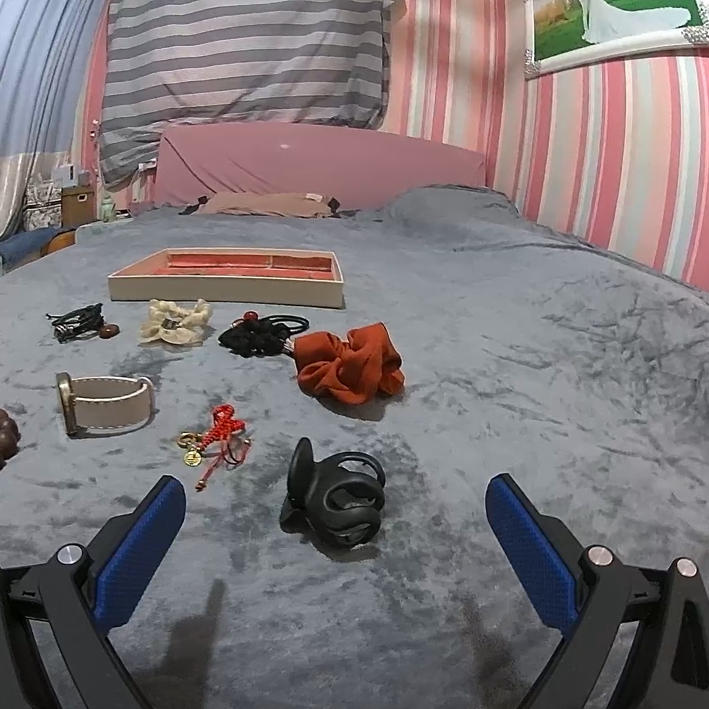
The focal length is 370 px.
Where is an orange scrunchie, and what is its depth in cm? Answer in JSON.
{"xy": [356, 369], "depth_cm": 25.2}
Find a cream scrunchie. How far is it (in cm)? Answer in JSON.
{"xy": [172, 324], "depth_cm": 32.8}
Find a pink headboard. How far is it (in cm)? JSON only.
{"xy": [356, 166], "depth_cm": 183.6}
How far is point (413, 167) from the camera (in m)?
1.85
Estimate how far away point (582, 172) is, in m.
1.09
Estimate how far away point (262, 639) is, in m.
0.11
